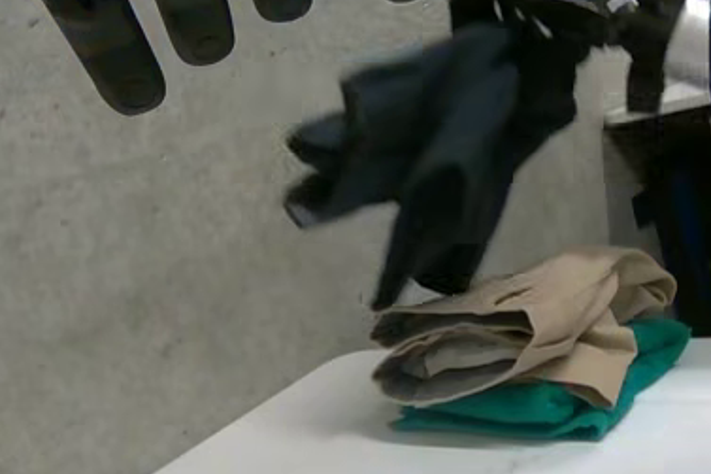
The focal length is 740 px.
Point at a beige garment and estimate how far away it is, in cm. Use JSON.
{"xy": [549, 310], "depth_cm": 52.5}
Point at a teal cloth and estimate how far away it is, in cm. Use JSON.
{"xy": [532, 410], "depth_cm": 55.4}
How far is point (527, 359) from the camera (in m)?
0.53
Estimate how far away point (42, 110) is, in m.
0.68
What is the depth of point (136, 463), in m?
0.73
